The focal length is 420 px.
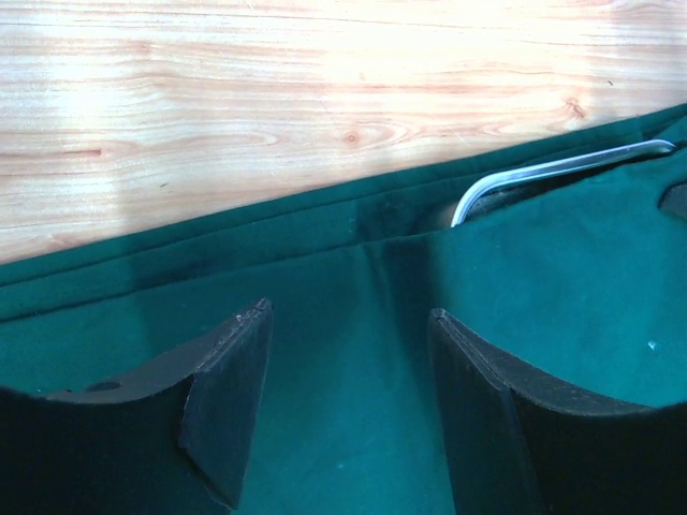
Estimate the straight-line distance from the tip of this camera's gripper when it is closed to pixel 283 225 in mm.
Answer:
51

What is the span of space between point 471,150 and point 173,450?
19.7 centimetres

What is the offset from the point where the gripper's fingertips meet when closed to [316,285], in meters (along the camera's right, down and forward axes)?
(-0.014, -0.008, 0.033)

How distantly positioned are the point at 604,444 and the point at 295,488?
15.9cm

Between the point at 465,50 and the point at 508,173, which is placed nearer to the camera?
the point at 508,173

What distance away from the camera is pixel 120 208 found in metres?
0.155

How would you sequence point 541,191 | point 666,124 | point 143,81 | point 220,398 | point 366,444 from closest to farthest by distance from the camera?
1. point 220,398
2. point 143,81
3. point 366,444
4. point 541,191
5. point 666,124

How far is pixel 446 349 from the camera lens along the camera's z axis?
115mm

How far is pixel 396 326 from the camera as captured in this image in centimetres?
19.4

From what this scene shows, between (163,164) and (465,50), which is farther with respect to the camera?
(465,50)

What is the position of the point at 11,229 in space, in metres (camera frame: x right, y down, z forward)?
(-0.116, -0.011, 0.142)

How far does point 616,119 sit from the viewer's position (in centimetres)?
26.1

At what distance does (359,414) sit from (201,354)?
4.41 inches

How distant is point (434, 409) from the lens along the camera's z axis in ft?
0.650

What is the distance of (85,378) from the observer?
15.0 cm

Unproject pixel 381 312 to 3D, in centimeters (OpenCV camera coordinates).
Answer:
(1.5, 2.4, 19.3)

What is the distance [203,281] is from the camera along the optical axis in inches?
6.47

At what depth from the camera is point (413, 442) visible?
195 mm

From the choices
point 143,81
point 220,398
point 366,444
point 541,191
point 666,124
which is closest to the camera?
point 220,398

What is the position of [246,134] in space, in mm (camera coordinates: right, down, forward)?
(-43, -52, 173)

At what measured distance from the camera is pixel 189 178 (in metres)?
0.164

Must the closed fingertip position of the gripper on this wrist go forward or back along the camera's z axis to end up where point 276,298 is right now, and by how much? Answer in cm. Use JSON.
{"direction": "forward", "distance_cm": 2.6}

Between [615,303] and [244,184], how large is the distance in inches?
7.79

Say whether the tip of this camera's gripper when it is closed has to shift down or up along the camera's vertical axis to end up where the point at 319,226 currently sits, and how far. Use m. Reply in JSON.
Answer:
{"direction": "up", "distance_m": 0.033}

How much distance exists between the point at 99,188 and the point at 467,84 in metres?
0.178

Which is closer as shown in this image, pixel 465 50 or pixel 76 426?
pixel 76 426

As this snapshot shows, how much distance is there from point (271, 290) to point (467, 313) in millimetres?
87
